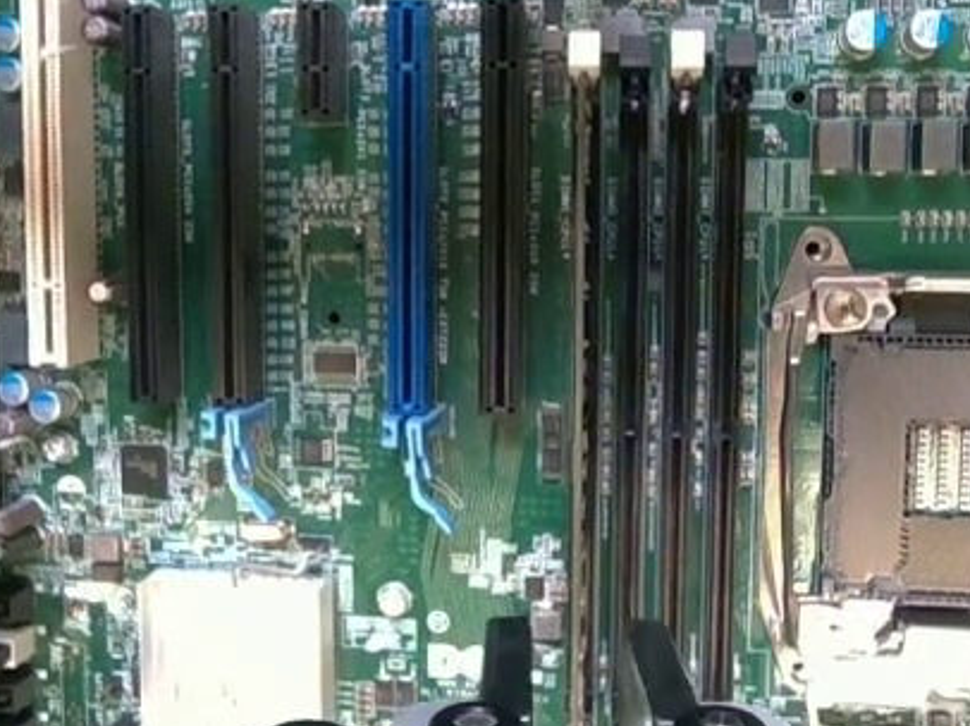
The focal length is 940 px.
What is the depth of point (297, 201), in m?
0.218
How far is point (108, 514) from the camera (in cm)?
22.9
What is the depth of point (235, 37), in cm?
20.7
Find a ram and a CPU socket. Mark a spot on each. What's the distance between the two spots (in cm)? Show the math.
Ram: pixel (588, 423), depth ≈ 21.1 cm
CPU socket: pixel (947, 464), depth ≈ 20.3 cm
Gap in the image plane ≈ 7.7 cm
Depth gap = 21.1 − 20.3 = 0.8 cm
Distance = √(gap in the image plane² + depth gap²) = √(7.7² + 0.8²) = 7.7 cm
